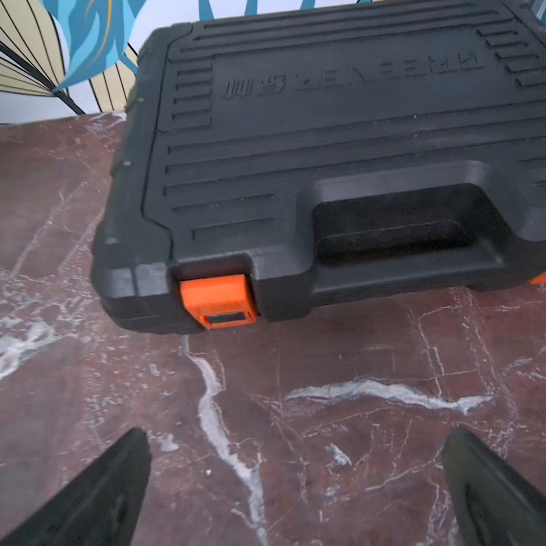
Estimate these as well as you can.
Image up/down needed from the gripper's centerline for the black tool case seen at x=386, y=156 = up
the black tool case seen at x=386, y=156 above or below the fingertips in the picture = above
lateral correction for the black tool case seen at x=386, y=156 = right
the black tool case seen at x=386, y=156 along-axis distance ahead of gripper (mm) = 142
